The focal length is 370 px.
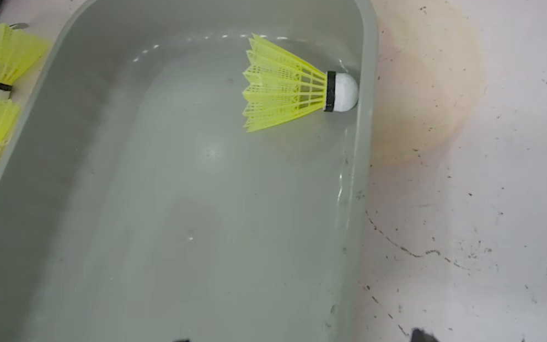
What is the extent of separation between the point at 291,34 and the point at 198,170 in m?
0.125

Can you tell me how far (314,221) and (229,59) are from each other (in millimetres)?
151

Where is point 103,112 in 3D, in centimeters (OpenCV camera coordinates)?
(-14.7, -4.9, 33.3)

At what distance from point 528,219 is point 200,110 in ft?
0.798

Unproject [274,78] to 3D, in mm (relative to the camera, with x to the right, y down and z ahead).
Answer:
(2, -57, 241)

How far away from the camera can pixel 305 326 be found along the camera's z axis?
23.3 centimetres

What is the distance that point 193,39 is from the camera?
32.9 centimetres

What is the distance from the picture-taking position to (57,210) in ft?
1.013

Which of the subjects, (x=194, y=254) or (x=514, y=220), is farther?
(x=194, y=254)

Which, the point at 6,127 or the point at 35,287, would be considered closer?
the point at 35,287

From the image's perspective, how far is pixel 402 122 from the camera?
0.252m

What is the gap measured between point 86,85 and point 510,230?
0.330 metres

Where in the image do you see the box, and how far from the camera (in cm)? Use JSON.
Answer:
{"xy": [145, 225], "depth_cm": 29.4}

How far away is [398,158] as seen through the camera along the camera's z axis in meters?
0.246

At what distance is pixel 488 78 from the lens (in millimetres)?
241

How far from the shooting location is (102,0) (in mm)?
301

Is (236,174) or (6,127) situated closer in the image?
(236,174)

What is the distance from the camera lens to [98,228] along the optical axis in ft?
1.010
